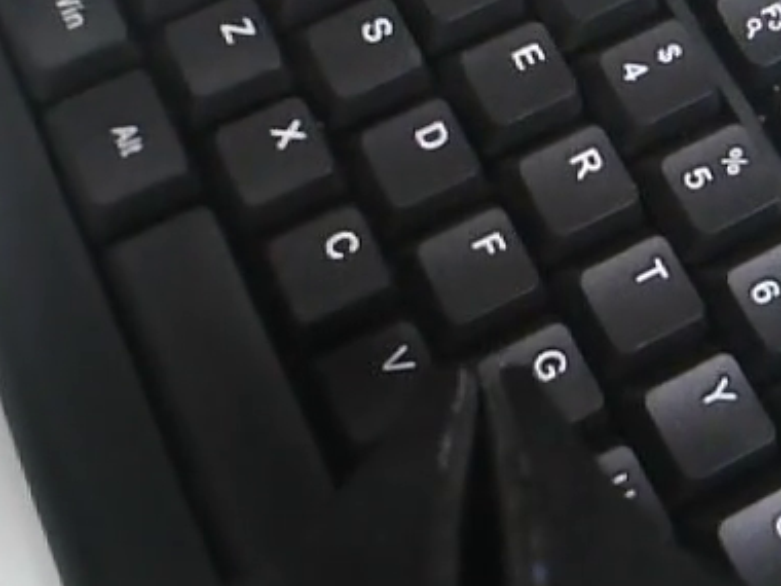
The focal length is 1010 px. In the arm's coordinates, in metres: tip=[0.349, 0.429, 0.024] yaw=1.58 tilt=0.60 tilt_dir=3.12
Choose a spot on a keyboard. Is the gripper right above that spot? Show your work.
Keyboard: at (331, 77)
Where the gripper would land: (471, 489)
Offset right in the image ≈ -0.021 m
Offset up in the image ≈ 0.059 m
Image right, in the arm's axes = (cos(yaw), sin(yaw)) = (cos(1.58), sin(1.58)) = (-0.009, 1.000)
Image up, in the arm's axes = (-sin(yaw), cos(yaw)) = (-1.000, -0.009)
Move = offset right * image right + offset up * image up = -0.021 * (-0.009, 1.000) + 0.059 * (-1.000, -0.009) = (-0.059, -0.022) m
Target = tip + move = (0.349, 0.429) + (-0.059, -0.022) = (0.290, 0.407) m
Distance to move = sqrt((-0.059)^2 + (-0.022)^2) = 0.063 m
Lined up (within 0.02 m)? 0.063 >= 0.02, so no
